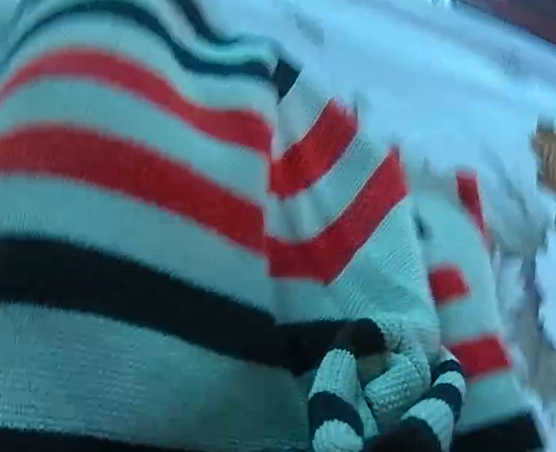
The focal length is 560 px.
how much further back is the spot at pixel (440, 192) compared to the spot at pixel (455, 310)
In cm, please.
approximately 6 cm

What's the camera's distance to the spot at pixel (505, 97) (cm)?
approximately 42 cm

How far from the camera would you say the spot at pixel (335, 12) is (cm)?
approximately 40 cm

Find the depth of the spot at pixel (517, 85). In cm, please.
approximately 45 cm

